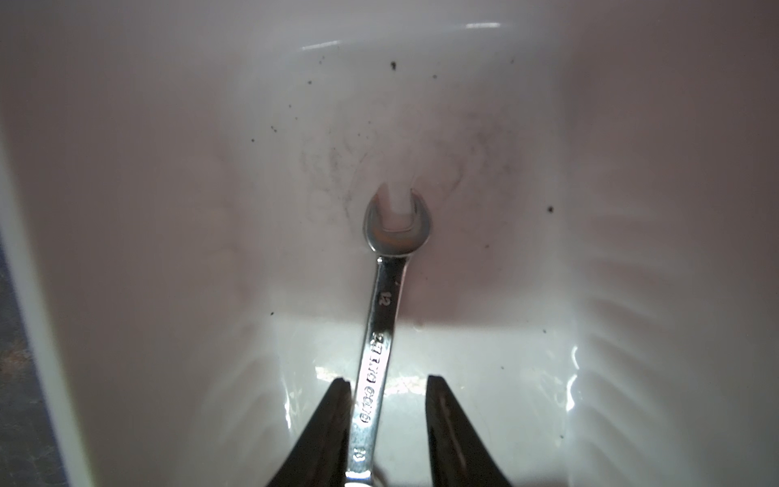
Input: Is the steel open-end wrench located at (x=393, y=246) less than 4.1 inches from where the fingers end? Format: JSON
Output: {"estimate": true}
